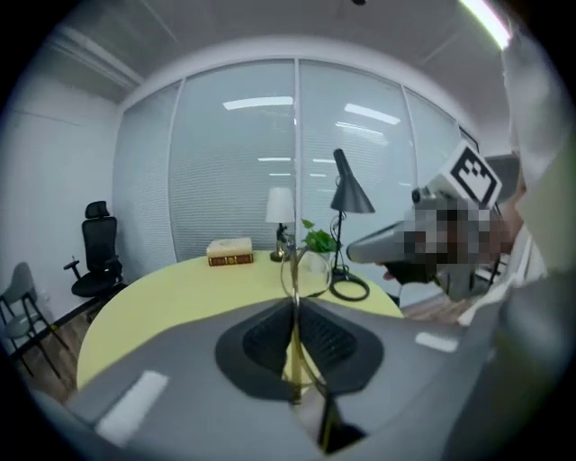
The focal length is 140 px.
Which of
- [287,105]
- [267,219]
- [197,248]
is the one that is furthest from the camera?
[197,248]

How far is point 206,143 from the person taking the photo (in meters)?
0.864

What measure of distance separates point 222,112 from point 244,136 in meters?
0.322

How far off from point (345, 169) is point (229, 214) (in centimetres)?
84.7

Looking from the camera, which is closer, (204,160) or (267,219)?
(267,219)

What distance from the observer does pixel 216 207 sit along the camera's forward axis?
3.122 ft

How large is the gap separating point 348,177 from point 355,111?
969 millimetres

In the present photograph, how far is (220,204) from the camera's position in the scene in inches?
37.37

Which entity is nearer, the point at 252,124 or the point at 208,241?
the point at 252,124

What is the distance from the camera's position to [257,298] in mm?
396

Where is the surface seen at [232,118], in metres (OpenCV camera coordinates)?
(-0.449, -0.858, 0.837)

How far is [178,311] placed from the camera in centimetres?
28.9

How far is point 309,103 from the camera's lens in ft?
2.723

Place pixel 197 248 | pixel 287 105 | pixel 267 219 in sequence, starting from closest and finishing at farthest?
pixel 267 219 < pixel 287 105 < pixel 197 248

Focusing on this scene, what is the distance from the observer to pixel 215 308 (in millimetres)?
331

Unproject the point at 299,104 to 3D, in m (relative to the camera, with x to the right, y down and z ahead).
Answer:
(0.068, -0.951, 0.827)

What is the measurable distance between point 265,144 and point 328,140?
46.8cm

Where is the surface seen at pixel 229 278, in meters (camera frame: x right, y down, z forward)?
(-0.247, 0.206, 0.508)

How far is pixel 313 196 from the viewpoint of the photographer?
37.79 inches

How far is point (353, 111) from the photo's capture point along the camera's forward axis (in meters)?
0.841

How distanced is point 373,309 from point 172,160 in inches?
62.78

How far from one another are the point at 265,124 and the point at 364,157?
78.7cm
